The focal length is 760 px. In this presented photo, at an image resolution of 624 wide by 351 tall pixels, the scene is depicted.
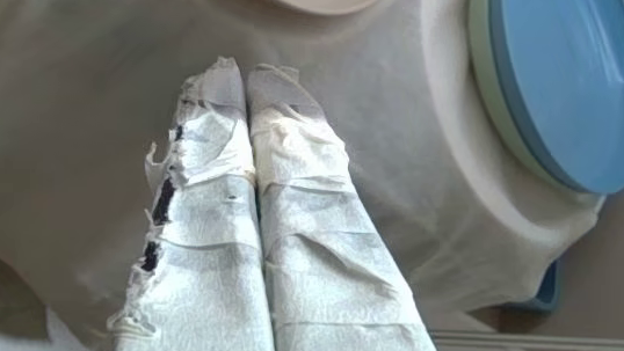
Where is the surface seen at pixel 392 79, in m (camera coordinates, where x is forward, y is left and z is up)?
(0.441, -0.044, 0.055)

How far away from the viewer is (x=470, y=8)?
488 mm

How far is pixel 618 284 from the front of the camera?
1.908 ft

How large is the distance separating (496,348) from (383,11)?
0.348m

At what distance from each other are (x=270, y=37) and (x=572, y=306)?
0.356 m

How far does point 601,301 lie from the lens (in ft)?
1.918

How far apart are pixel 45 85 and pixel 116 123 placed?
44 millimetres

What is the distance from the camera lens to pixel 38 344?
766mm

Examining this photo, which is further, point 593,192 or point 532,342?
point 532,342

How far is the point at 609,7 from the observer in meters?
0.604

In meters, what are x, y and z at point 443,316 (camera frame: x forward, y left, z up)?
(0.611, -0.097, -0.108)

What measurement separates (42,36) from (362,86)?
186 millimetres

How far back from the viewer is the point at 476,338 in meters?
0.647

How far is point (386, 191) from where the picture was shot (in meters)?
0.453

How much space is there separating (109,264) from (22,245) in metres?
0.060

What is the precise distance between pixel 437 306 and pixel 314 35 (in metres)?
0.280

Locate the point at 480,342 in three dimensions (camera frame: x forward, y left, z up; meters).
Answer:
(0.650, -0.132, -0.134)

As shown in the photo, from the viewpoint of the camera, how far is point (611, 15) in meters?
0.606

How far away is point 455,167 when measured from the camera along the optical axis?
0.468m
